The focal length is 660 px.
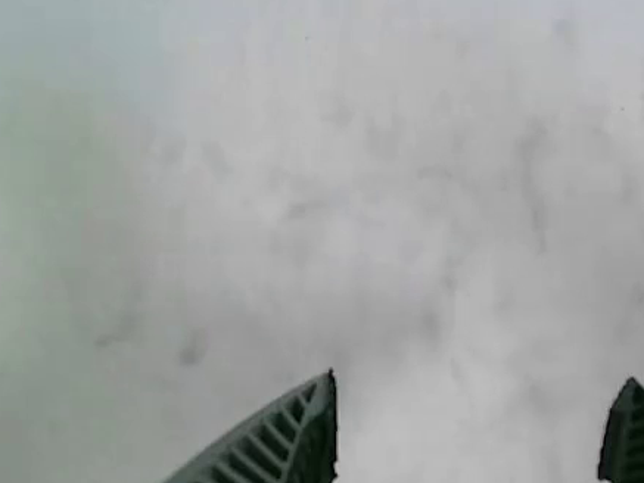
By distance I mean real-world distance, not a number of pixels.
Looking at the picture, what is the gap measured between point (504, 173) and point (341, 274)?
57mm

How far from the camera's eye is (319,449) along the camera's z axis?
0.113 m

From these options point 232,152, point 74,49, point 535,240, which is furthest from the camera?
point 74,49

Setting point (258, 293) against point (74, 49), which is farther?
point (74, 49)

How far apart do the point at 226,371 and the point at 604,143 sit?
0.426 ft

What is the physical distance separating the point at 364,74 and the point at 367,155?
1.08 inches

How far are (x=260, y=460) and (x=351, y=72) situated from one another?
142mm

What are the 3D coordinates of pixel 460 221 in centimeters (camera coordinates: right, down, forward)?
(4.1, -0.6, 19.4)

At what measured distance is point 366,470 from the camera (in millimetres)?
182

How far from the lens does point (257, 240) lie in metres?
0.207

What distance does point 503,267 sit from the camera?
18.8cm

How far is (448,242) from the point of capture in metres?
0.194

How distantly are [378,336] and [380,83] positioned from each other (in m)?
0.080

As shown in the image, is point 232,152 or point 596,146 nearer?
point 596,146

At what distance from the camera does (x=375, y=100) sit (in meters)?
0.210

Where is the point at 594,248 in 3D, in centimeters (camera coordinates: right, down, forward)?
(7.7, 0.2, 18.4)

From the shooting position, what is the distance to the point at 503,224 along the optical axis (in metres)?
0.191

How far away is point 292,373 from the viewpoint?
0.194 m

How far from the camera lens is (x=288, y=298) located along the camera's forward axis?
200 mm

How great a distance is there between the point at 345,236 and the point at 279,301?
0.028 m

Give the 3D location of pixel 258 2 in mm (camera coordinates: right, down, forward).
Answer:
(-21, -79, 229)

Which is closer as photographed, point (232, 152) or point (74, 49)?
point (232, 152)

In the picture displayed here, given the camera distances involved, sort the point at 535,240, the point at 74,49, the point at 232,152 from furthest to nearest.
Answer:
the point at 74,49
the point at 232,152
the point at 535,240
